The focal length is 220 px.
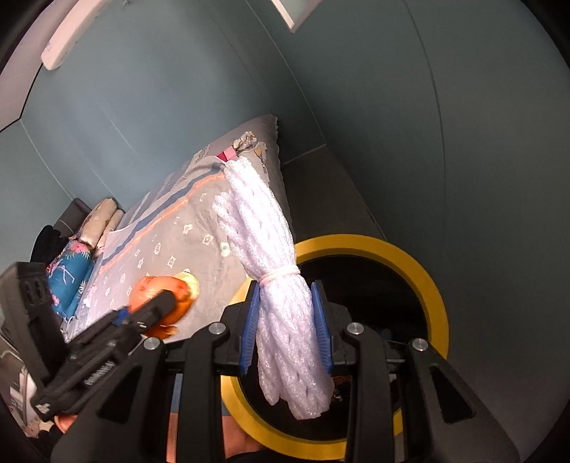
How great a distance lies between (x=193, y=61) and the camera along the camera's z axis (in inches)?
44.77

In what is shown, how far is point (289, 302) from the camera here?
10.5 cm

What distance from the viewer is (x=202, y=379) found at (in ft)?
0.17

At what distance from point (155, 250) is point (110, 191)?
5.936 ft

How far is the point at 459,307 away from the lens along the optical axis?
0.30 meters

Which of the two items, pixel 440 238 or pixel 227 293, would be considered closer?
pixel 440 238

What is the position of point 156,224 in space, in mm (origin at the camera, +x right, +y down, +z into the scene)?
(-578, -28, 856)

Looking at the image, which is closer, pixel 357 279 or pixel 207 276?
pixel 357 279

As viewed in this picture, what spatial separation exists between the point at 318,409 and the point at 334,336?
0.05 meters

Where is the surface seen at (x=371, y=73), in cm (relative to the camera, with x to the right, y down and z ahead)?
(14.7, -27.2, 28.6)

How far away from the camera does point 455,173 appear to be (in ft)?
0.68

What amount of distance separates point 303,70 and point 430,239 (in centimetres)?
98.1

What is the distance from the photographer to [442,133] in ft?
0.64

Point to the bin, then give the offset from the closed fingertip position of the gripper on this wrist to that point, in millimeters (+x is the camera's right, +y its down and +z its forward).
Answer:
(436,295), offset (152, 30, 50)

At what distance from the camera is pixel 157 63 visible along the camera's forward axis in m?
1.07

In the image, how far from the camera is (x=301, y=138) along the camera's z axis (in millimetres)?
1663

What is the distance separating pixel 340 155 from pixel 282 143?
62.5 centimetres

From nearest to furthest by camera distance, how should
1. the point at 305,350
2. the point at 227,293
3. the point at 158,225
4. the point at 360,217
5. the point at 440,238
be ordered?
the point at 305,350 < the point at 440,238 < the point at 227,293 < the point at 158,225 < the point at 360,217
